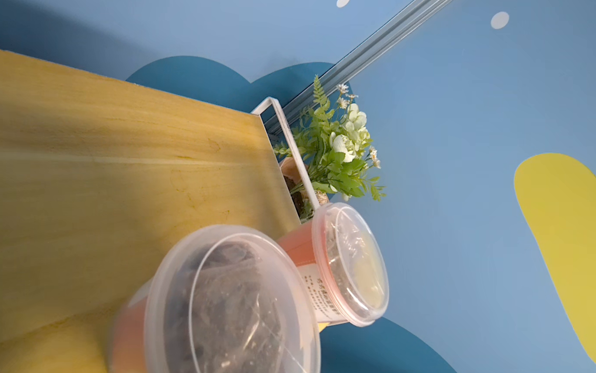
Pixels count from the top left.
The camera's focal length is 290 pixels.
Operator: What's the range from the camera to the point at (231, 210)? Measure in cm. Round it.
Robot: 21 cm.
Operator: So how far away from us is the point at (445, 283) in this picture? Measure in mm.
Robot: 645 mm.
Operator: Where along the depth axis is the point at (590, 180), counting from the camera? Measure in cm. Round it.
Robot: 56 cm.
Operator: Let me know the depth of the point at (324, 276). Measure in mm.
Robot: 183 mm.
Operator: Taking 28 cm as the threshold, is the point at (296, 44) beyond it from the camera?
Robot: Yes.
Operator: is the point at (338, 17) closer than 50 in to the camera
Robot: Yes.
